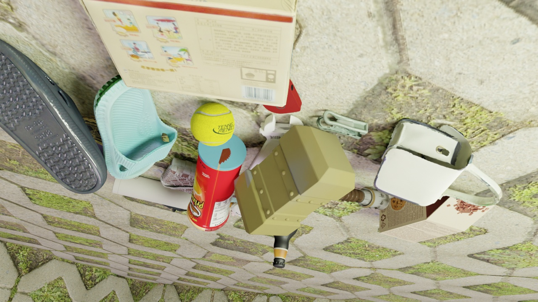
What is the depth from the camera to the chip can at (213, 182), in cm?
71.9
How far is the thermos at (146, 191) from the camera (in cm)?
92.9
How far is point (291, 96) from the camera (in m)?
0.52
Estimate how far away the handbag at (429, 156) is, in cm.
58.8
